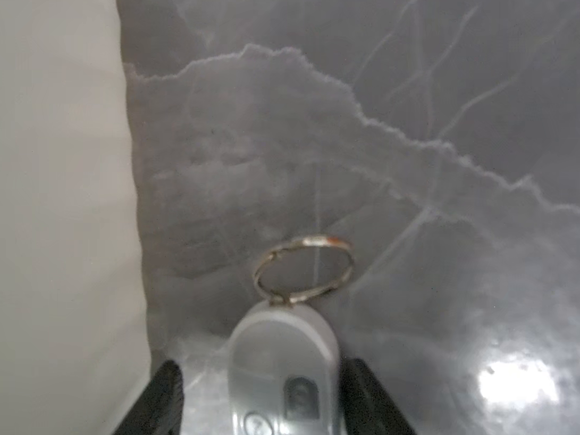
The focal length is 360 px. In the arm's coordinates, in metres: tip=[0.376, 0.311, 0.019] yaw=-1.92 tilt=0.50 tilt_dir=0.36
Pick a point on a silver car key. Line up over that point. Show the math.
Silver car key: at (283, 417)
Where the gripper would land: (251, 380)
Error right in the picture ≈ 0.011 m
Error up in the picture ≈ -0.003 m
Picture right, in the arm's axes = (cos(yaw), sin(yaw)) = (cos(-1.92), sin(-1.92)) = (-0.342, -0.940)
Picture up, in the arm's axes = (-sin(yaw), cos(yaw)) = (0.940, -0.342)
Move = error right · picture right + error up · picture up = 0.011 · (-0.342, -0.940) + (-0.003) · (0.940, -0.342) = (-0.007, -0.009) m
Target = tip + move = (0.376, 0.311) + (-0.007, -0.009) = (0.369, 0.302) m
Length of the move = √((-0.007)² + (-0.009)²) = 0.011 m
Lined up before moving (within 0.02 m)? 0.011 < 0.02, so yes
